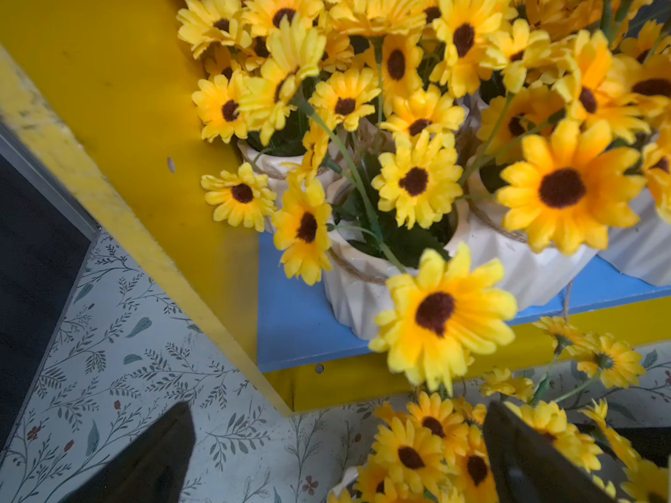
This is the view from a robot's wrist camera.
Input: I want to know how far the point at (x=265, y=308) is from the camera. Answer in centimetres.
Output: About 22.6 centimetres.
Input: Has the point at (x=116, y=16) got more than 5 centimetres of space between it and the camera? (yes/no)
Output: yes
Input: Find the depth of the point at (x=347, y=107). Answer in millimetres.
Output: Roughly 140 millimetres from the viewpoint.
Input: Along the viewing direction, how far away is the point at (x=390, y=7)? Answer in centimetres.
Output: I'd estimate 11.9 centimetres.
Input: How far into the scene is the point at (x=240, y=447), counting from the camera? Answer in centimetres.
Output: Around 29.9 centimetres.
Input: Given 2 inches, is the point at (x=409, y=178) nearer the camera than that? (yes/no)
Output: no
